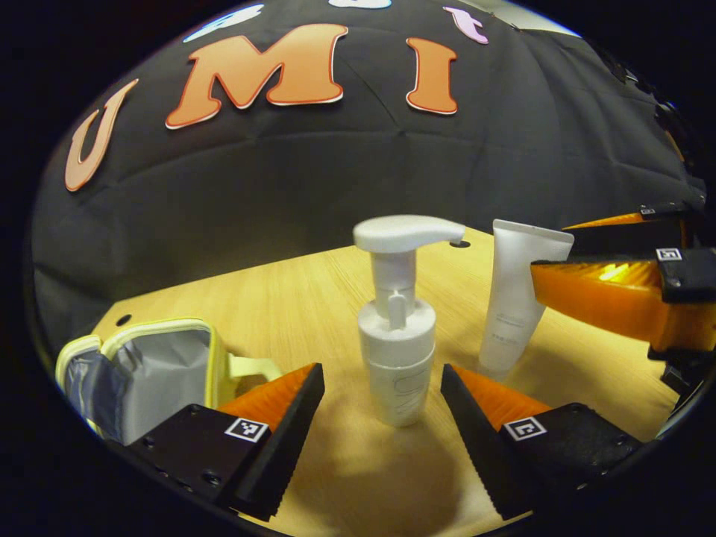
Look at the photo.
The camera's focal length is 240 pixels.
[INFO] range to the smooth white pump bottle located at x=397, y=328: 4.5 in
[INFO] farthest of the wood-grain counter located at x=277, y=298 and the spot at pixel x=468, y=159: the spot at pixel x=468, y=159
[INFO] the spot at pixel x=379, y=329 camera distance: 4.6 in
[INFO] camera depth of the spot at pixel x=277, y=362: 10.5 in
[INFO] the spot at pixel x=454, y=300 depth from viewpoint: 13.5 in
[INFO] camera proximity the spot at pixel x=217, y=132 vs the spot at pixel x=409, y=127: the spot at pixel x=217, y=132
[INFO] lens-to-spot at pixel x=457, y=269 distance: 17.4 in
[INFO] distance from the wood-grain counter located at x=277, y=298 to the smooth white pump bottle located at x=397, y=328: 13.4 in
